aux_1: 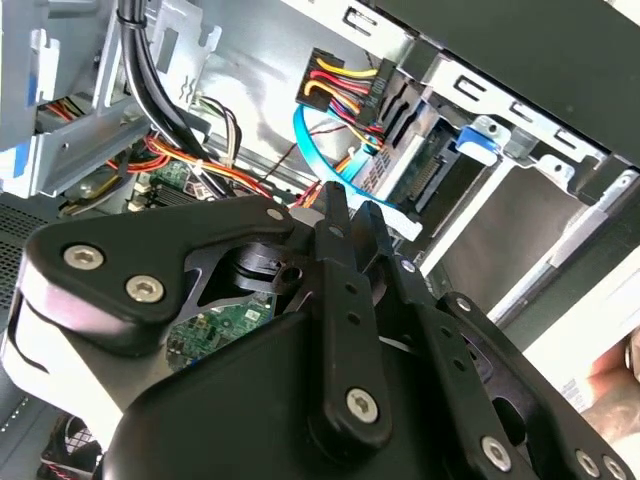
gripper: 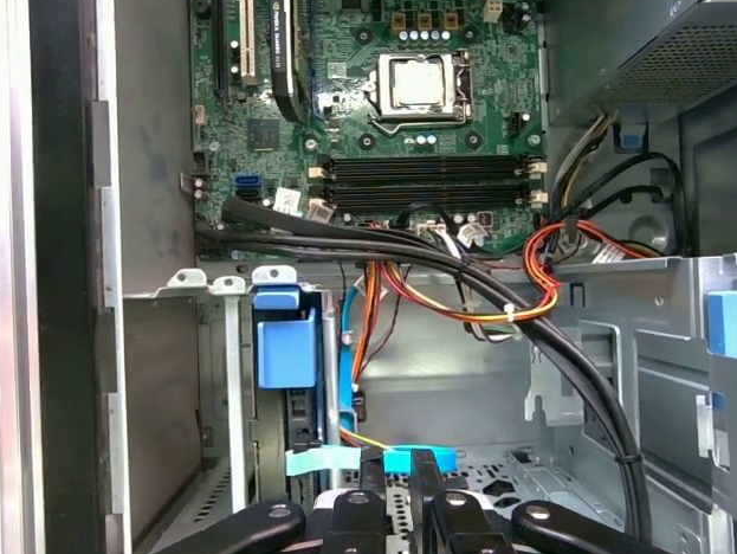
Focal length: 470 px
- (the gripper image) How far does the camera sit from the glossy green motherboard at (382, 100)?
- approximately 32.3 cm
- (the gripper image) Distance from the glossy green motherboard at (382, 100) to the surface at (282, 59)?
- approximately 8.7 cm
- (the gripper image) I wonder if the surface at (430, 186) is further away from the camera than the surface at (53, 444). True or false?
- true
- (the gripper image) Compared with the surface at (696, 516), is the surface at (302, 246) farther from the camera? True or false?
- true
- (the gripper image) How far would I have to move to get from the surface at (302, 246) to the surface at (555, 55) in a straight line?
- approximately 23.0 cm
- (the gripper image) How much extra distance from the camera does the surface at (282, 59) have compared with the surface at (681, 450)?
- approximately 6.0 cm
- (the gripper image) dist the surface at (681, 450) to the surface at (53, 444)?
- approximately 24.9 cm
